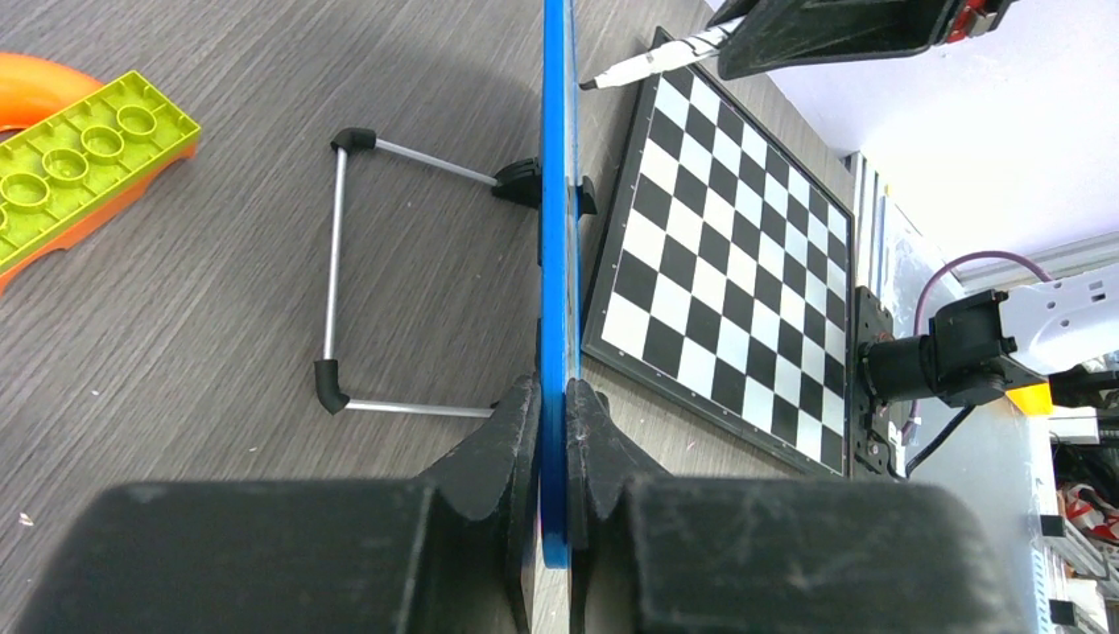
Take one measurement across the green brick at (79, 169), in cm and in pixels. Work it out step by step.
Physical span ≈ 3.6 cm
Edge pixels: (46, 119), (102, 203)
Apparent span = √((102 − 46)² + (203 − 119)²) = 101 px
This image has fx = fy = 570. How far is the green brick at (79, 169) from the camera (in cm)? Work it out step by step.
Depth = focal length × physical span / apparent span = 570 × 3.6 / 101 = 20.3 cm
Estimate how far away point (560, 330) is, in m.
0.129
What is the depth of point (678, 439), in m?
0.416
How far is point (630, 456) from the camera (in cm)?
9.5
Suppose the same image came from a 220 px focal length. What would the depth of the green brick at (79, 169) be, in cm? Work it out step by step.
Depth = focal length × physical span / apparent span = 220 × 3.6 / 101 = 7.8 cm
